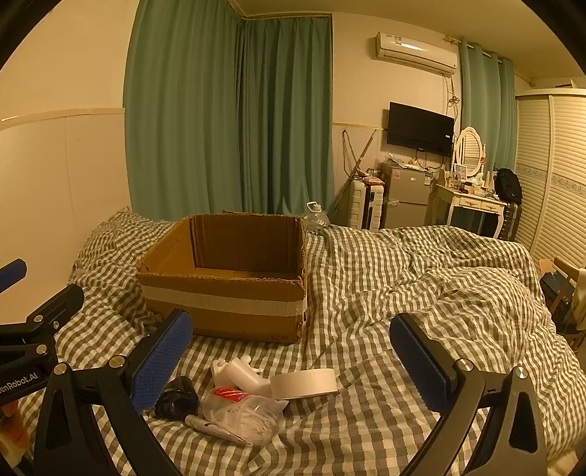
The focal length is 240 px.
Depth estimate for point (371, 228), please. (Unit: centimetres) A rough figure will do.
204

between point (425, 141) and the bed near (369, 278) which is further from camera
point (425, 141)

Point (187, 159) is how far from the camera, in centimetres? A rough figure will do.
142

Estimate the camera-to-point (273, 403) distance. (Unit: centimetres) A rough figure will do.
24

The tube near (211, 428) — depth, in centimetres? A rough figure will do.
21

